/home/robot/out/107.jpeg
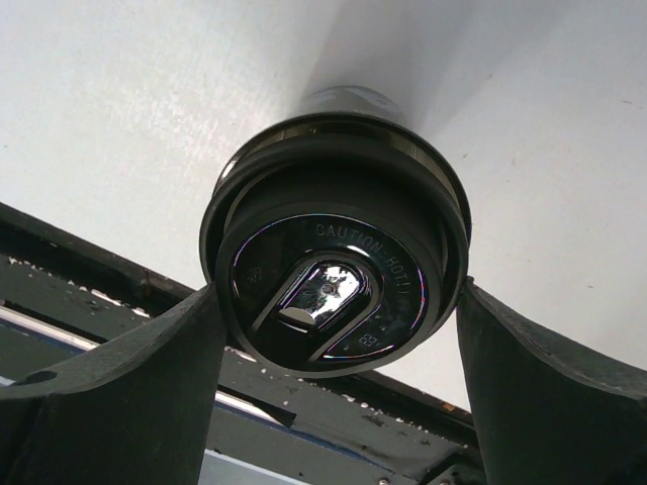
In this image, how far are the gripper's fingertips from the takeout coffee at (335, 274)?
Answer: 0.8 inches.
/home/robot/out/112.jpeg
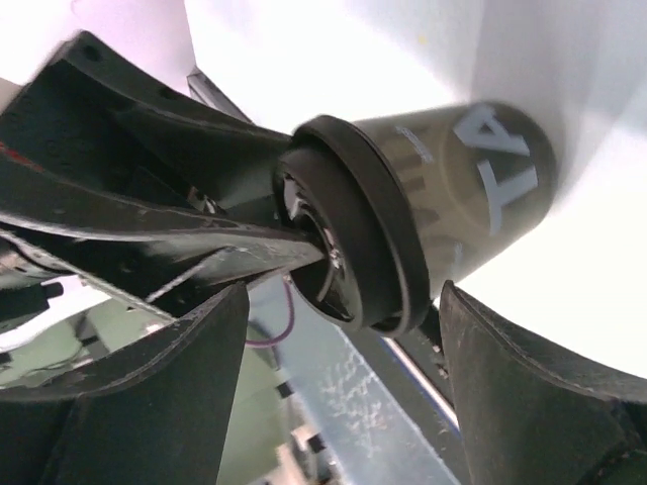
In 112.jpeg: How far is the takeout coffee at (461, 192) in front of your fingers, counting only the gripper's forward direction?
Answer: 1.1 inches.
